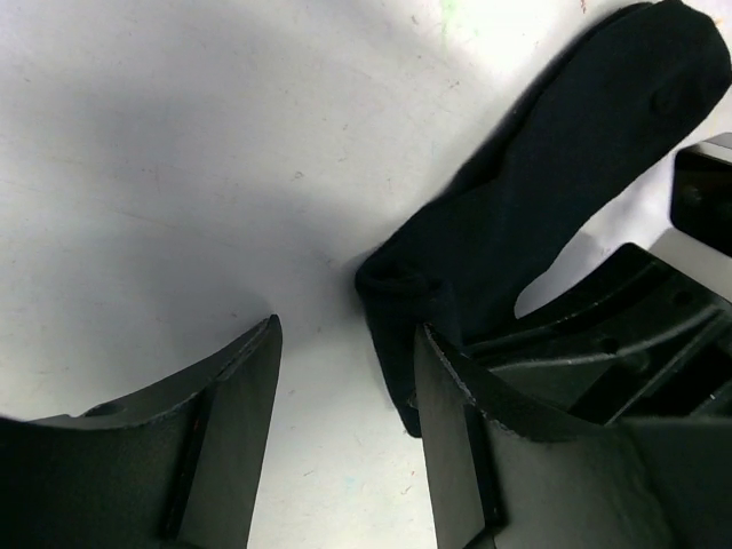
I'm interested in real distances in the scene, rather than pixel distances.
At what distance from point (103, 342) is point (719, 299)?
0.691 feet

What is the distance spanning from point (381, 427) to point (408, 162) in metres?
0.13

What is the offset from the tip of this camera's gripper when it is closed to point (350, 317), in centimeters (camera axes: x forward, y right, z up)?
(2.1, 0.1, 0.3)

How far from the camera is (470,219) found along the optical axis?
0.17 metres

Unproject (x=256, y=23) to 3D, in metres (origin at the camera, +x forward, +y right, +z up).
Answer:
(0.107, -0.026, 0.061)

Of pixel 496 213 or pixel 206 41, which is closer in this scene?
pixel 206 41

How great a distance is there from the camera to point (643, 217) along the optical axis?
267mm

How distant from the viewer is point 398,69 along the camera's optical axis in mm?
133

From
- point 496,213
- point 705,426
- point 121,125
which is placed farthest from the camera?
point 496,213

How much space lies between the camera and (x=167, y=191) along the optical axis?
113mm

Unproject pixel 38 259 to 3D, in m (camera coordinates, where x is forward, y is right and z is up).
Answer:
(0.104, -0.077, 0.004)

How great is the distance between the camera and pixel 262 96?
11.5 centimetres

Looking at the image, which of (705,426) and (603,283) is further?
(603,283)

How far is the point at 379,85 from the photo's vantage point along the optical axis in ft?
0.43

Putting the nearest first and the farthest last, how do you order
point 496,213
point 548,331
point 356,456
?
1. point 496,213
2. point 548,331
3. point 356,456

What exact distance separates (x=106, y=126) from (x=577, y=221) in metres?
0.19

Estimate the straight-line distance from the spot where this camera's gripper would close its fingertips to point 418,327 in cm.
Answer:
2.4

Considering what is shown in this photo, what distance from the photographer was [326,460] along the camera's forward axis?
0.675 ft

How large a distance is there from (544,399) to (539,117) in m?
0.12

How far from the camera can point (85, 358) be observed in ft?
0.40

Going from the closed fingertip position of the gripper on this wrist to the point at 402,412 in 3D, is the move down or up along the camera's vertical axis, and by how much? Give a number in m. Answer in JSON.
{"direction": "down", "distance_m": 0.040}

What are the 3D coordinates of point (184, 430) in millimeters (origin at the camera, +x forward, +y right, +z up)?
(72, -29, -25)

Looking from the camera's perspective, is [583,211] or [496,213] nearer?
[496,213]

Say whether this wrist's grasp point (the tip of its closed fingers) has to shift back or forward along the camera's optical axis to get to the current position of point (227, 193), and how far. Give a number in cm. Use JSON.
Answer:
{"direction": "back", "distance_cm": 2.7}

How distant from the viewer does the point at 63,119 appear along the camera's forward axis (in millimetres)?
95

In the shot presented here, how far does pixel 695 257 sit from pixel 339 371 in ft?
0.55
